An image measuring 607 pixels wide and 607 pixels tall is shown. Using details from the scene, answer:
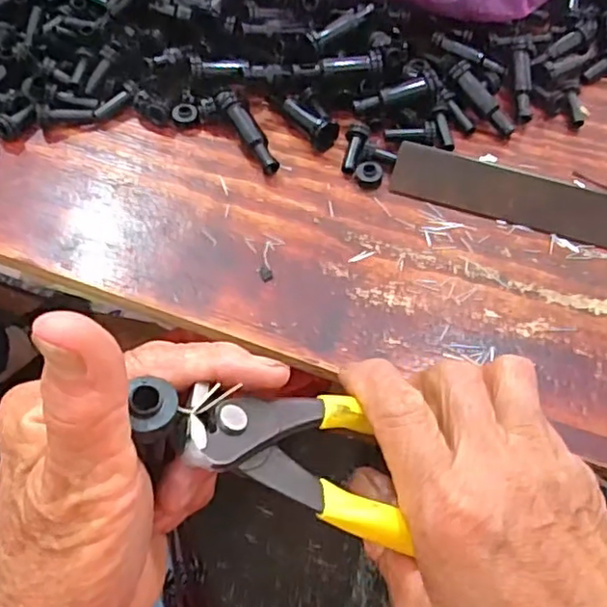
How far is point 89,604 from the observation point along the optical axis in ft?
0.627

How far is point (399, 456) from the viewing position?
0.704ft

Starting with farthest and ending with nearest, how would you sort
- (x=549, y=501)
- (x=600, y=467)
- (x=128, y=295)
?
(x=128, y=295) → (x=600, y=467) → (x=549, y=501)

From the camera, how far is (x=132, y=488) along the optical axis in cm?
19.1

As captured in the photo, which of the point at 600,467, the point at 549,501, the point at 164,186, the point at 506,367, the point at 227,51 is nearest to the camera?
the point at 549,501

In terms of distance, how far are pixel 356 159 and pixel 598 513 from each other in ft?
0.994

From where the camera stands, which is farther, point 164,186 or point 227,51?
point 227,51

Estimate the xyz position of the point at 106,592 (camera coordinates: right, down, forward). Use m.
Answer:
(-0.059, 0.087, 0.193)

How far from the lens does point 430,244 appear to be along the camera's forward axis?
1.410ft

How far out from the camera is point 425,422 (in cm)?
21.8

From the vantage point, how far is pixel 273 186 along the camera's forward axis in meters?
0.450

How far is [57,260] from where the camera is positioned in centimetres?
41.4

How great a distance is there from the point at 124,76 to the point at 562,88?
1.100 feet

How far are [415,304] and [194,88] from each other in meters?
0.237

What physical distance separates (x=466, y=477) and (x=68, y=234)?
12.52 inches

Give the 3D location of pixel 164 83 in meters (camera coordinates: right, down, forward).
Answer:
(-0.104, -0.166, 0.482)

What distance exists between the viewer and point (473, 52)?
1.647 ft

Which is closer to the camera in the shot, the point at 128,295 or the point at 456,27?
the point at 128,295

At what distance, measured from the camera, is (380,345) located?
391mm

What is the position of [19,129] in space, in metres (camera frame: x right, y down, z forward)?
(-0.202, -0.124, 0.461)

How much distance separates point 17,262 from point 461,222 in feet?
0.970

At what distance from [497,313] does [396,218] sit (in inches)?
3.77

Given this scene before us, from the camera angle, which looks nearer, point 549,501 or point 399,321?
point 549,501
